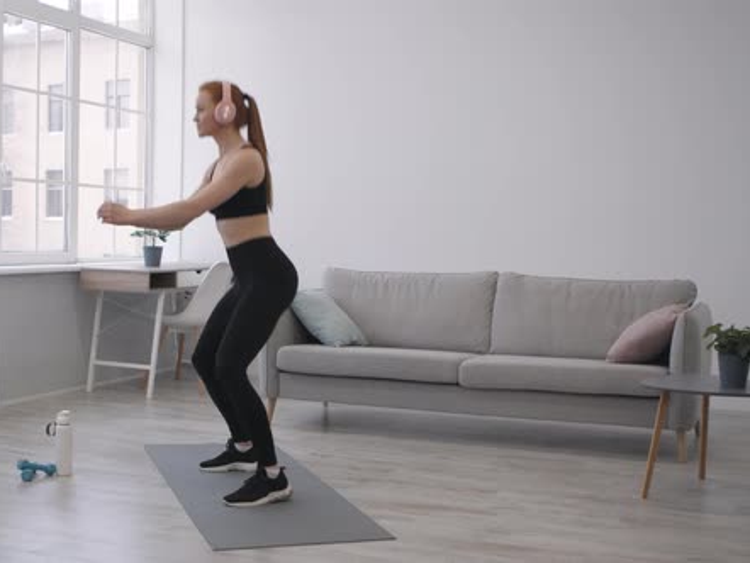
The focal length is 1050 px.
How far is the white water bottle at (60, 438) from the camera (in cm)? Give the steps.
Opposite edges: (59, 410), (59, 476)
Actual size ≈ 26.0 cm
Apparent size = 476 - 410 = 66 px
Depth = focal length · actual size / apparent size = 1050 · 26.0 / 66 = 413.6 cm
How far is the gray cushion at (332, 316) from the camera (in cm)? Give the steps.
Opposite edges: (298, 290), (352, 346)
Actual size ≈ 40.0 cm
Apparent size = √((352 - 298)² + (346 - 290)²) = 78 px
Depth = focal length · actual size / apparent size = 1050 · 40.0 / 78 = 538.5 cm
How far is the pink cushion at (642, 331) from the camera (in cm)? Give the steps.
Opposite edges: (606, 360), (688, 305)
Actual size ≈ 44.7 cm
Apparent size = √((688 - 606)² + (360 - 305)²) = 99 px
Depth = focal length · actual size / apparent size = 1050 · 44.7 / 99 = 474.1 cm
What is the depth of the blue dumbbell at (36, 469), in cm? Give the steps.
Opposite edges: (19, 475), (56, 465)
Actual size ≈ 14.5 cm
Apparent size = √((56 - 19)² + (475 - 465)²) = 38 px
Depth = focal length · actual size / apparent size = 1050 · 14.5 / 38 = 400.7 cm
